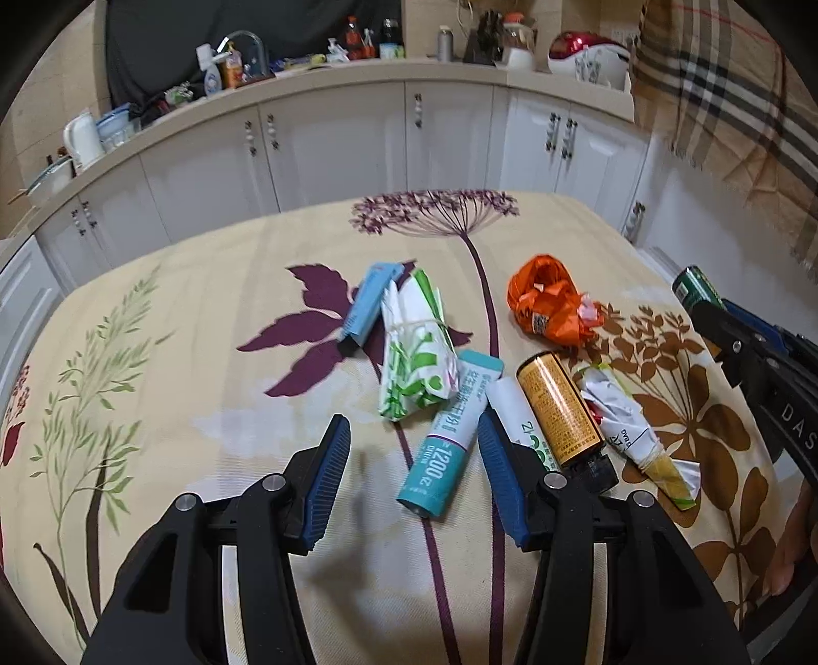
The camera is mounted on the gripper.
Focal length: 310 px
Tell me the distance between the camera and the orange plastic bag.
15.8 centimetres

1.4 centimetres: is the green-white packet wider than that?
yes

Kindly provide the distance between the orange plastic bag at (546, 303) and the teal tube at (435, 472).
10.5 centimetres

